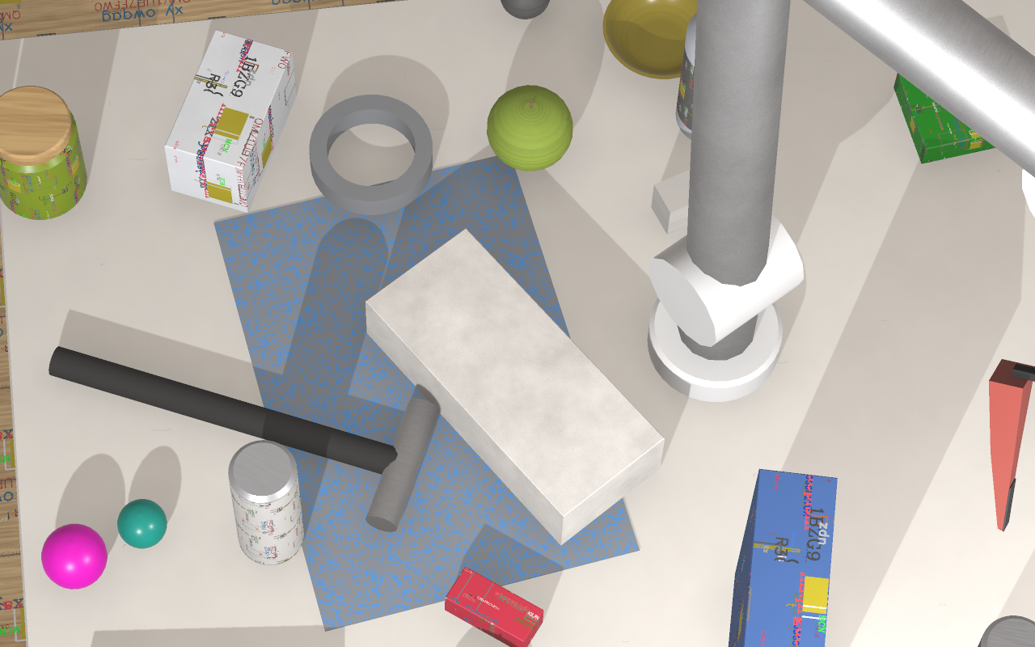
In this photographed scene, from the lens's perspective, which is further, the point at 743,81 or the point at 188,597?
the point at 188,597

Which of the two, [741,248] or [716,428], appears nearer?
[741,248]

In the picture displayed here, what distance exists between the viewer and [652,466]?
2448mm

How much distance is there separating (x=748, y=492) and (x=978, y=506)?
18.9 cm

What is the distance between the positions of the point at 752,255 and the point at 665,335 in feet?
0.575

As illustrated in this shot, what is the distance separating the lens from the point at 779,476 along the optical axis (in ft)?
7.342

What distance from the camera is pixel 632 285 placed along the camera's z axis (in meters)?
2.544

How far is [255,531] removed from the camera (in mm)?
2357

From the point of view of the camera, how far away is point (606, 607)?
2412 mm

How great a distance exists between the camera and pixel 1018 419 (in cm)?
213.2

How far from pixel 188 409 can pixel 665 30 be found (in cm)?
55.4

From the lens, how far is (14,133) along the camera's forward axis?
8.121 ft

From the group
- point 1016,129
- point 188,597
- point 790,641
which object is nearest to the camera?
point 1016,129

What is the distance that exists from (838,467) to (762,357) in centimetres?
11.0

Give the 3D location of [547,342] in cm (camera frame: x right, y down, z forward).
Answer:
(2.4, 1.5, 244.9)

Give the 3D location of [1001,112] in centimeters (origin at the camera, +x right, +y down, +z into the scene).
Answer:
(32.4, -14.1, 201.1)

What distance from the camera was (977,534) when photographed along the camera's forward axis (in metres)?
2.448

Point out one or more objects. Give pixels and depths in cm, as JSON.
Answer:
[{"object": "bowl", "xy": [648, 35], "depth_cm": 265.2}, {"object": "box", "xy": [513, 386], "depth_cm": 243.1}]
